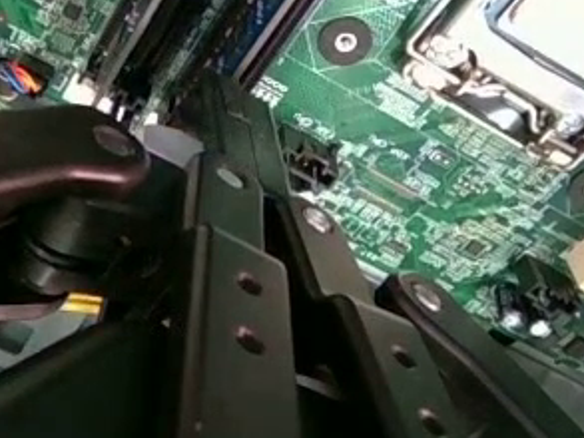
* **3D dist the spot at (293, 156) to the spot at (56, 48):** 6.2 cm
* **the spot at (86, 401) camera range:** 7.6 cm
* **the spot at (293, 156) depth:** 19.1 cm
